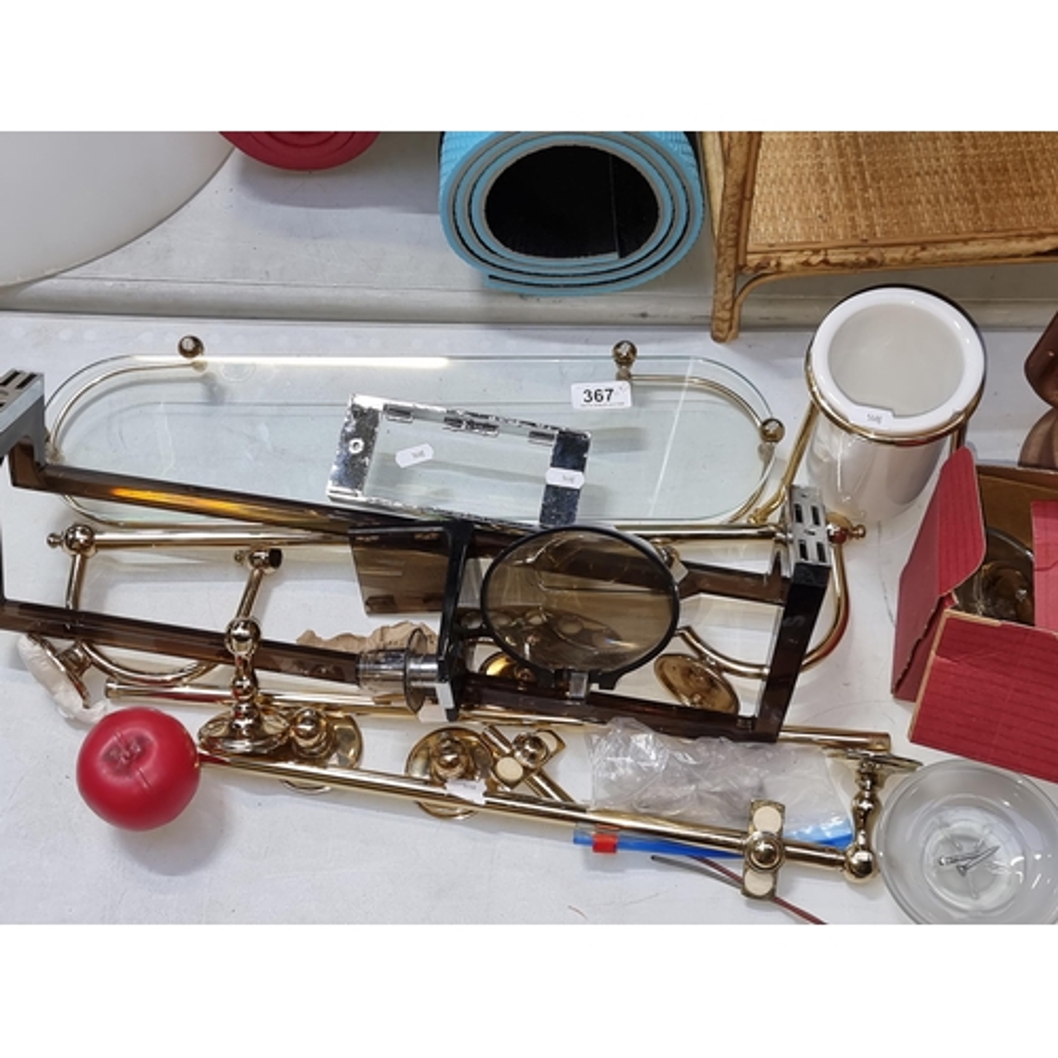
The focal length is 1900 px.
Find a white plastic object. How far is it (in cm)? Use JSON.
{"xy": [887, 396], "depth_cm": 135.2}
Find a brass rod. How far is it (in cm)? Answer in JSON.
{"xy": [517, 807], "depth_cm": 124.4}
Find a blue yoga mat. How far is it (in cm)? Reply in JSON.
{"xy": [570, 206], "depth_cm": 148.0}
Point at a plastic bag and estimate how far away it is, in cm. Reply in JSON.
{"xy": [716, 781], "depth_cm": 126.4}
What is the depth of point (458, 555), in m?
1.249
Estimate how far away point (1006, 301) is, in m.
1.478
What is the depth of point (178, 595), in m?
1.368
